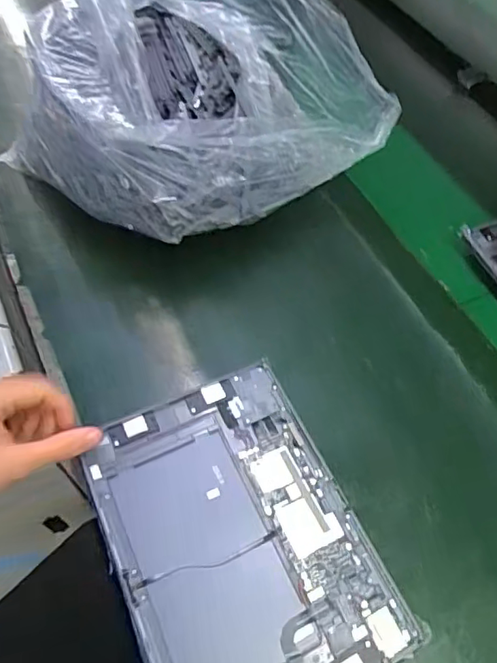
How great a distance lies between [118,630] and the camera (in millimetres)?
538

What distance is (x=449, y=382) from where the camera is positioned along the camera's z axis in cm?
46.8

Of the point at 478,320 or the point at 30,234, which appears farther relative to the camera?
the point at 30,234

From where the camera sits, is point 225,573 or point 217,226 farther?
point 217,226

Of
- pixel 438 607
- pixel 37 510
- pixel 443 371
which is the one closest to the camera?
pixel 438 607

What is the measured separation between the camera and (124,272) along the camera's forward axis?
59.3cm

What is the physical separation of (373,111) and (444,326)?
23.5 cm

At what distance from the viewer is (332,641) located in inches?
13.23

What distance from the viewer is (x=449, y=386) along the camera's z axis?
466 mm

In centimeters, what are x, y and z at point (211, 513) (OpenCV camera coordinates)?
(-2.3, 14.2, 39.9)

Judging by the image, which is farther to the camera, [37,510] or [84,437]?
[37,510]

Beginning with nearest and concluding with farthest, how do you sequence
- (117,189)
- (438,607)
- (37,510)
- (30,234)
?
(438,607) → (117,189) → (30,234) → (37,510)

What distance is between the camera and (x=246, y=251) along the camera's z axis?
0.591 metres

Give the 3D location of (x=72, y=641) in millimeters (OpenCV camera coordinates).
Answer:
(-164, 308, 525)

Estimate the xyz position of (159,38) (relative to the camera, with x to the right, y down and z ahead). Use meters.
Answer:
(-0.087, -0.319, 0.634)

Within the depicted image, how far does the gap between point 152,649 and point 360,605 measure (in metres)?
0.142

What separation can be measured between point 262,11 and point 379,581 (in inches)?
20.10

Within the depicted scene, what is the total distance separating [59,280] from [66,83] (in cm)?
18.7

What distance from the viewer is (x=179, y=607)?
363 mm

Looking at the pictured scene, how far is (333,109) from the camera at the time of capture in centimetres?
54.8

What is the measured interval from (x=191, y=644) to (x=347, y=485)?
160 millimetres

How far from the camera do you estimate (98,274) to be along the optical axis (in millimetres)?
587

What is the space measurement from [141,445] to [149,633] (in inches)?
5.46
